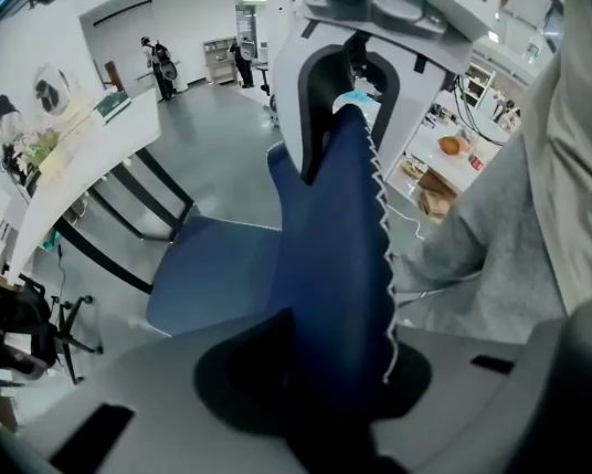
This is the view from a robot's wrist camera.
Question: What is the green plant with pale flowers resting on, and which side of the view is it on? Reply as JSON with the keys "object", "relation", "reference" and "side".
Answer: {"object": "plant with pale flowers", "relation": "on", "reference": "white table", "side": "left"}

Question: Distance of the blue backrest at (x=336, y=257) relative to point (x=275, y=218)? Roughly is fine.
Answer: About 977 mm apart.

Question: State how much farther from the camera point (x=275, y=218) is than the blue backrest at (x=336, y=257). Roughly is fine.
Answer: 957 mm.

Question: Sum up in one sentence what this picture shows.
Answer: A wide-angle view of a blue chair whose backrest is between gripper parts, in a bright room with white tables and a person standing close by on the right.

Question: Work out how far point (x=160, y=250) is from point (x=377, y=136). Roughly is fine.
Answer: It comes to 1243 mm.

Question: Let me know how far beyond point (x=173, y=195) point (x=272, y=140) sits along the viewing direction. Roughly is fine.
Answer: That's about 314 mm.

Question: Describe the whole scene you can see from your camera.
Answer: A dark blue chair with pale zigzag stitching along the edge of its backrest fills the middle of the view, with gripper parts close around the backrest. A white table with dark legs and a plant on top stands to the left, and someone in grey trousers is close by on the right. Behind them is a bright room with a grey floor, shelves, a cluttered white table and dark figures in the distance.

